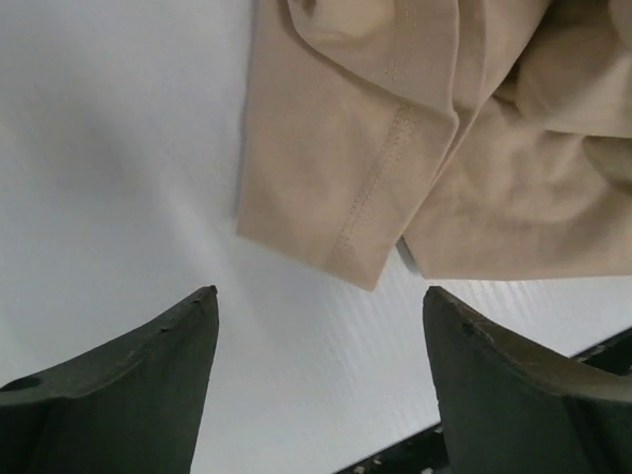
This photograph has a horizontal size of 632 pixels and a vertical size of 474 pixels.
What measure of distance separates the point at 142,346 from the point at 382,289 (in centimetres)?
12.5

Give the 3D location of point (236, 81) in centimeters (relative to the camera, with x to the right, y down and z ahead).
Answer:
(-3.1, -6.1, 18.2)

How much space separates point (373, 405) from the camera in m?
0.211

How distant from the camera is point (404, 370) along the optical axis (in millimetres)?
209

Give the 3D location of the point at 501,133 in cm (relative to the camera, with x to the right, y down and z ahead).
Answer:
(7.7, -4.3, 19.0)

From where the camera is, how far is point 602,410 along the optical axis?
5.2 centimetres

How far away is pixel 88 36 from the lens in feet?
0.575

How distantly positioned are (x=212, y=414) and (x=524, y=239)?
0.518 ft

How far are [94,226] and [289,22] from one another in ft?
0.367

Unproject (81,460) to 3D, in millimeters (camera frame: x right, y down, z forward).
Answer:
(-33, 32, 65)

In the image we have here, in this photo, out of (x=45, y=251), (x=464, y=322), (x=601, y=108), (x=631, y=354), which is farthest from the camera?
(x=631, y=354)

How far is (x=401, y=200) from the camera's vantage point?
0.191 meters

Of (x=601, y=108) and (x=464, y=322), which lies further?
(x=601, y=108)

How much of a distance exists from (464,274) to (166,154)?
13.5cm

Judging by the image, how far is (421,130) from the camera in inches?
6.88

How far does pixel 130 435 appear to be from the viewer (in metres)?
0.081

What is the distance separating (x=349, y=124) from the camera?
0.186 metres

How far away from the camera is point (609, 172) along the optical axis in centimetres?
19.3

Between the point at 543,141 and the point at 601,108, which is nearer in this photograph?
the point at 601,108

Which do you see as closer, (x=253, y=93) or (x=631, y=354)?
(x=253, y=93)

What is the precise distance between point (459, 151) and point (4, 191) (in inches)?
7.26

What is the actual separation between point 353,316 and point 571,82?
0.123 metres

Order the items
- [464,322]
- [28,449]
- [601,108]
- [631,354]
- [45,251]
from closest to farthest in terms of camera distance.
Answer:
[28,449] < [464,322] < [601,108] < [45,251] < [631,354]
